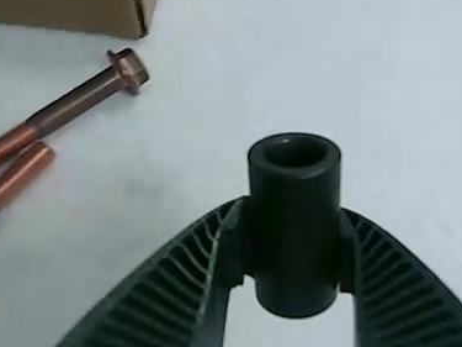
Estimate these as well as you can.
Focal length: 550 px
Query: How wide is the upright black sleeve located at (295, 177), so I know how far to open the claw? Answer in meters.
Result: Approx. 0.022 meters.
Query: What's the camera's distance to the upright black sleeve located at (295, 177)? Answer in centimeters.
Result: Approx. 11.6 centimeters.
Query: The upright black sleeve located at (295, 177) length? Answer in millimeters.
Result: Approx. 44 millimeters.
